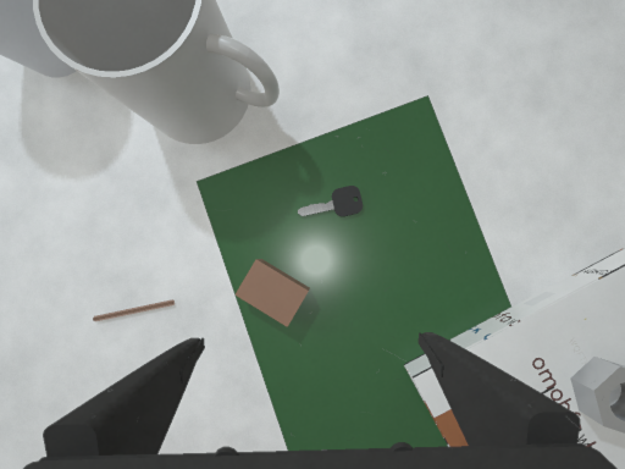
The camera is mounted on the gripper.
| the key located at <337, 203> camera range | 263mm |
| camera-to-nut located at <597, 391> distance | 206mm |
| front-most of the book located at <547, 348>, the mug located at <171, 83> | the mug |
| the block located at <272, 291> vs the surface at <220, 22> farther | the block located at <272, 291> |
